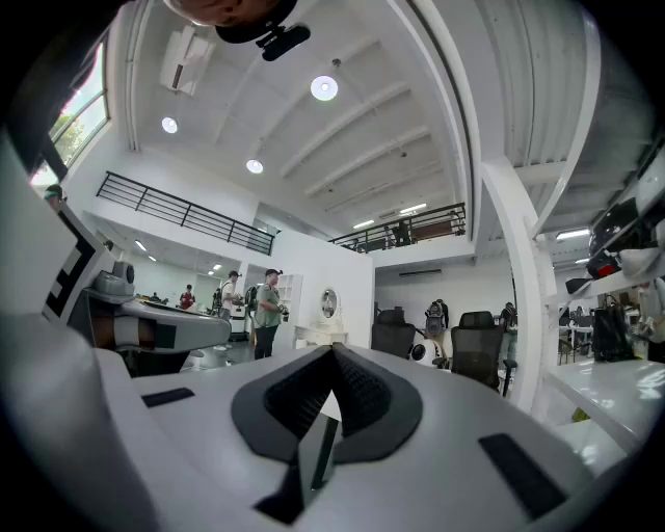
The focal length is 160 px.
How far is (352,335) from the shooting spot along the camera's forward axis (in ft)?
7.98

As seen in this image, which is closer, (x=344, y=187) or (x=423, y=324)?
(x=423, y=324)

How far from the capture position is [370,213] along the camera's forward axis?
7.20 m

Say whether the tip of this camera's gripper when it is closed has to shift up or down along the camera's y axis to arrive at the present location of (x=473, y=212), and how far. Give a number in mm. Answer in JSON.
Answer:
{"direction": "up", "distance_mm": 905}

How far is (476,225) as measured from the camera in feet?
6.42

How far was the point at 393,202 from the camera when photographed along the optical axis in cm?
630.3

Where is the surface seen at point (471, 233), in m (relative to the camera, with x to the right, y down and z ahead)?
(2.664, -0.657, 2.427)

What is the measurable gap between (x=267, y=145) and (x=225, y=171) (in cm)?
174.6

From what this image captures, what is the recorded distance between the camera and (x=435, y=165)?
423.8 centimetres

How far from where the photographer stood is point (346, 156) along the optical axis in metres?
4.77

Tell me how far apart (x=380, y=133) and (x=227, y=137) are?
16.331 feet

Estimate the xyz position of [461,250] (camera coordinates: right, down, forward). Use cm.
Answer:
(269.0, -34.2, 274.3)

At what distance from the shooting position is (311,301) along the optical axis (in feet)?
10.86

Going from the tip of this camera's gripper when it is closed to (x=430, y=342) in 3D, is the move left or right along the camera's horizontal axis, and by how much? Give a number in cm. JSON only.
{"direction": "right", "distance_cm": 100.4}

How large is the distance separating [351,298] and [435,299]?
8.772 ft

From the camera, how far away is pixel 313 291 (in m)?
3.34

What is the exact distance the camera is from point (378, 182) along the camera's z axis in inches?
216.43

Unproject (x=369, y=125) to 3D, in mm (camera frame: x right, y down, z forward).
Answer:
(1064, -4160, 3617)

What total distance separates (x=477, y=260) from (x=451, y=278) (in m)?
0.83

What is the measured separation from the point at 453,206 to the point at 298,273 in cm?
414.7

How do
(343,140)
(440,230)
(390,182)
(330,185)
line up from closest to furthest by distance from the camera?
(440,230) < (343,140) < (390,182) < (330,185)

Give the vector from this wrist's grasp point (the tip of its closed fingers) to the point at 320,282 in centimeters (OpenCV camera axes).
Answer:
(-25.3, 25.8, 316.2)

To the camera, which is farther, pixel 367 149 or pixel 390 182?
pixel 390 182

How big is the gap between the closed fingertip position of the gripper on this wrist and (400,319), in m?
1.59

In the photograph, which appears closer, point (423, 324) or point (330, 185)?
point (423, 324)

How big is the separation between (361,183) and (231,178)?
15.937ft

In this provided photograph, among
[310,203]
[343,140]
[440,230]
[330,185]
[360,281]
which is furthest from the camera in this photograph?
[310,203]
